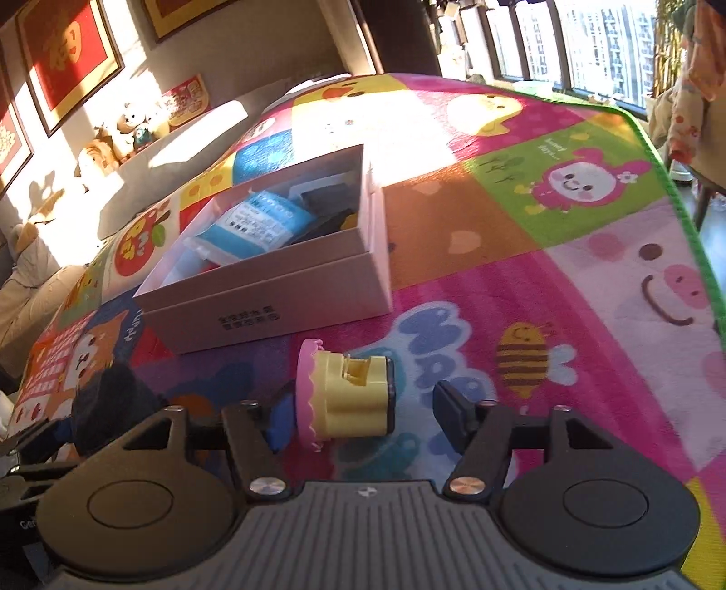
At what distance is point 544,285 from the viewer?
8.17 inches

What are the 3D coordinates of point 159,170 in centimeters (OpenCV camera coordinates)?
(-96.7, -63.4, 127.0)

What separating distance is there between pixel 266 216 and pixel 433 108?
0.319 metres

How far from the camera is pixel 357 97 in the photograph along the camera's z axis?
486 millimetres

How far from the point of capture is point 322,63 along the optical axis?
3.979 ft

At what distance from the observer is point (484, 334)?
19.6 centimetres

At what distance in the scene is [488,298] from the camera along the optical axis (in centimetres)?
21.6

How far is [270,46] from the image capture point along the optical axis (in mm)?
1171

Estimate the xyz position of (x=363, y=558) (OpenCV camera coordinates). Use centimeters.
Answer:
(0.0, 3.7, 4.0)

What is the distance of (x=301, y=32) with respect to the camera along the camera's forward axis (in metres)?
1.144

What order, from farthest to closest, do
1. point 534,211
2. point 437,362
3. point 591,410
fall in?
1. point 534,211
2. point 437,362
3. point 591,410

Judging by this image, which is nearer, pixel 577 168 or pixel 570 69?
pixel 577 168

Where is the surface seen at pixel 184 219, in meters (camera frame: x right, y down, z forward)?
(-0.275, -0.131, 0.448)

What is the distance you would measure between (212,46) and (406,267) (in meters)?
1.661

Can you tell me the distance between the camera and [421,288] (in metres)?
0.243

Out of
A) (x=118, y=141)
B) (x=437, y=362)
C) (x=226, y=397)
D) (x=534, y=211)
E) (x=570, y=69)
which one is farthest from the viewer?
(x=570, y=69)

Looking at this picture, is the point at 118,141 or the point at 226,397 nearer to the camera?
the point at 226,397

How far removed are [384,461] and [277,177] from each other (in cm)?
32.9

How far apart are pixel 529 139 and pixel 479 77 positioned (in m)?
2.623

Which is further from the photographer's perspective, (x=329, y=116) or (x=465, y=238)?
(x=329, y=116)

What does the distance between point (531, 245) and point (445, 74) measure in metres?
1.356

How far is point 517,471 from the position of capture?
4.96 inches

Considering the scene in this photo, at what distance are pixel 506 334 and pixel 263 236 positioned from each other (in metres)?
0.210
